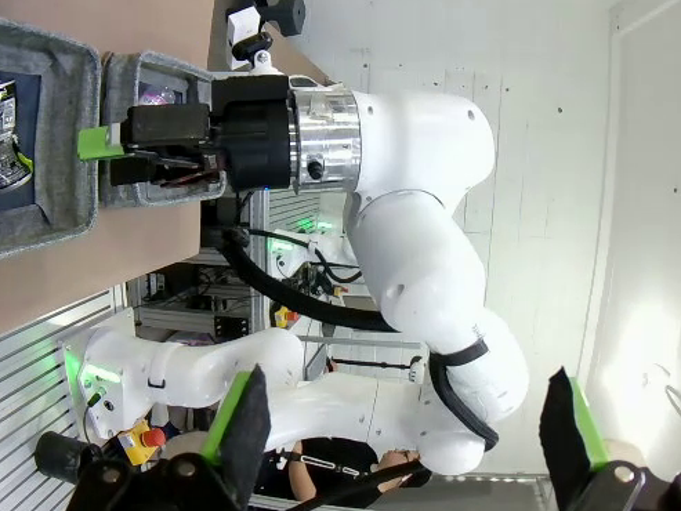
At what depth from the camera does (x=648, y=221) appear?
2481 millimetres

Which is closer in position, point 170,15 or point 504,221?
point 170,15

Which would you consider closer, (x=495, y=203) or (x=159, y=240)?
(x=159, y=240)

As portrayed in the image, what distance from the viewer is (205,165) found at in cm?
38.0

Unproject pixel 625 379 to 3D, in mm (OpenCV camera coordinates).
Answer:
(1683, 742, 2597)

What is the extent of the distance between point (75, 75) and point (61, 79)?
0.020 meters

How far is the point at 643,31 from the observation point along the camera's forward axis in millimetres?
2455

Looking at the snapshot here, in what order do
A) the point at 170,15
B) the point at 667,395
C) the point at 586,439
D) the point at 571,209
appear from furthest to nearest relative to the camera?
the point at 571,209 → the point at 667,395 → the point at 170,15 → the point at 586,439

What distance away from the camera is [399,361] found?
3.235 meters

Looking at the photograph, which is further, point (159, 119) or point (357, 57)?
point (357, 57)

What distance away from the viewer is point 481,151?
39.3 centimetres

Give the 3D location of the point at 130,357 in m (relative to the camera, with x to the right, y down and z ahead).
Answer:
(-0.378, 0.180, 0.837)

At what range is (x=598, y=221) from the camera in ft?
10.378

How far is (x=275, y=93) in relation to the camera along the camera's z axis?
1.226 ft

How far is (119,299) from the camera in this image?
0.963 meters

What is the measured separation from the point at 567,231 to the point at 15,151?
3357 millimetres

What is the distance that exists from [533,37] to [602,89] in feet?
1.965

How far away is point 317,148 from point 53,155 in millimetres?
378

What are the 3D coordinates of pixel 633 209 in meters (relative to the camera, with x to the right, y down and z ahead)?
(1.775, -0.287, 2.692)

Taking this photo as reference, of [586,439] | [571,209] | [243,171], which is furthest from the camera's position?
[571,209]

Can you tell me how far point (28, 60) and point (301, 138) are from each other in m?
0.376

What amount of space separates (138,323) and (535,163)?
2639 mm

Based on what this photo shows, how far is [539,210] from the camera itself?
10.620 ft
